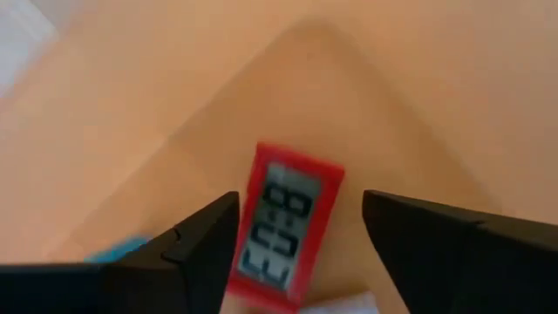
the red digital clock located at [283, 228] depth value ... 11.4 cm
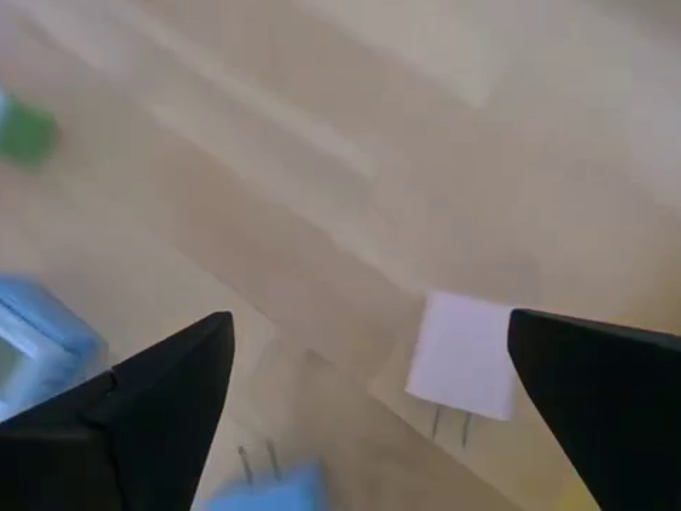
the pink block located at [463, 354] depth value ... 18.0 cm
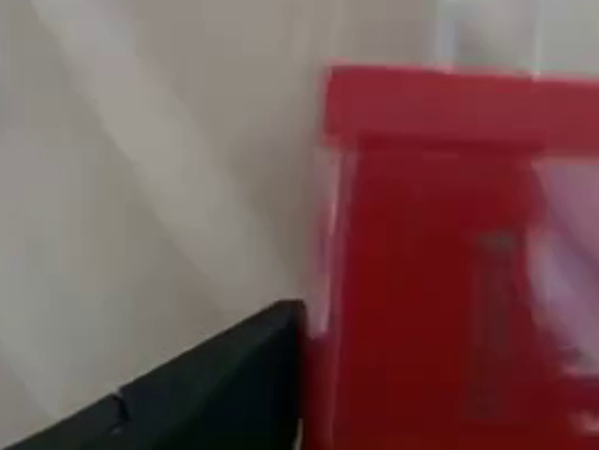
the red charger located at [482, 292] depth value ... 8.9 cm
